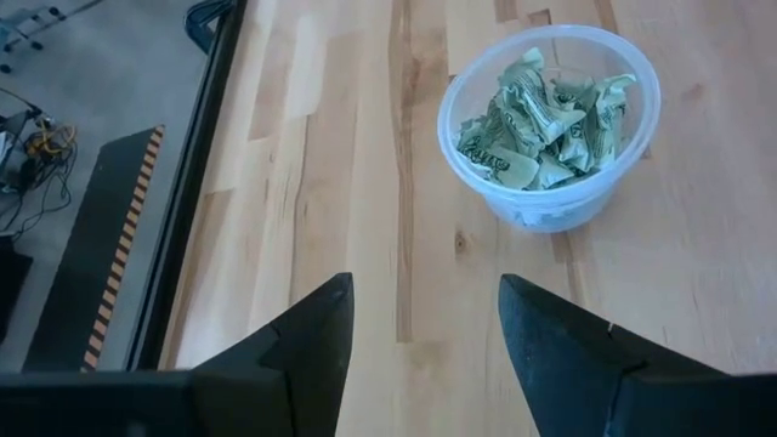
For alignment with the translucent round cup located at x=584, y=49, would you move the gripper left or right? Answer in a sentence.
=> Horizontally, the translucent round cup located at x=584, y=49 is offset from the gripper to the right.
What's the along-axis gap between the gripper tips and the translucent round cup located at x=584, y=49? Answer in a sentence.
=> The along-axis distance from the fingertips to the translucent round cup located at x=584, y=49 works out to 13.1 centimetres.
